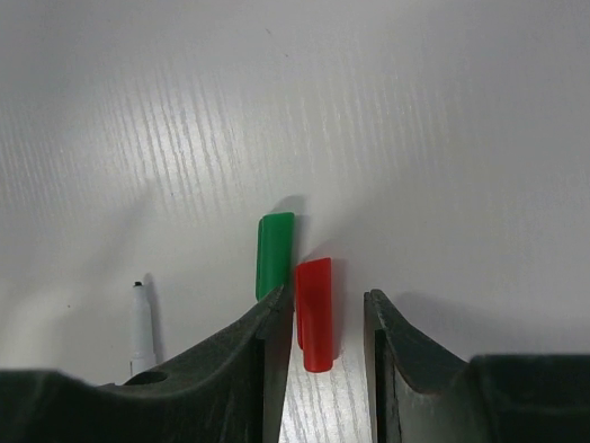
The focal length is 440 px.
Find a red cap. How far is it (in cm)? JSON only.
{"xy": [312, 276], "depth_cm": 15.8}
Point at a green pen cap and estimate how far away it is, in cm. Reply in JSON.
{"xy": [275, 226], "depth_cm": 15.9}
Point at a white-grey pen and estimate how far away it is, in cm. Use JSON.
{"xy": [142, 336], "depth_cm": 18.0}
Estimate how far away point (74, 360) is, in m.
0.195
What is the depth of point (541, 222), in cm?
14.5
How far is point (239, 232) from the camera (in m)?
0.171
